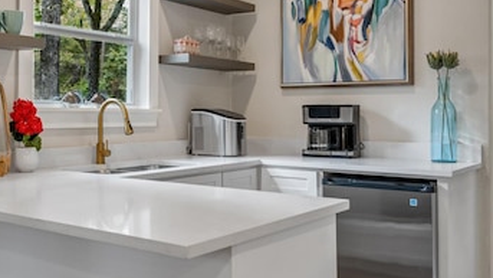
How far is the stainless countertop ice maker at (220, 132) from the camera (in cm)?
371.1
